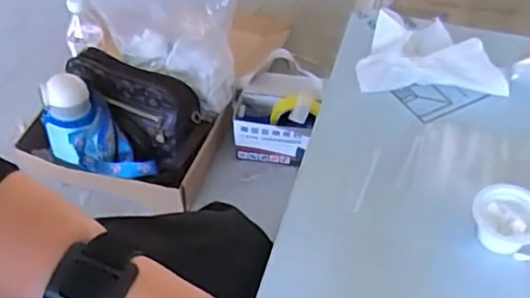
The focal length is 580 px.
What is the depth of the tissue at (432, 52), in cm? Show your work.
Edges: (355, 74), (506, 79)
Physical size ≈ 14.7 cm
Apparent size = sqrt((506 - 355)^2 + (79 - 74)^2) = 151 px
Distance = focal length * physical size / apparent size = 580 * 14.7 / 151 = 56.5 cm
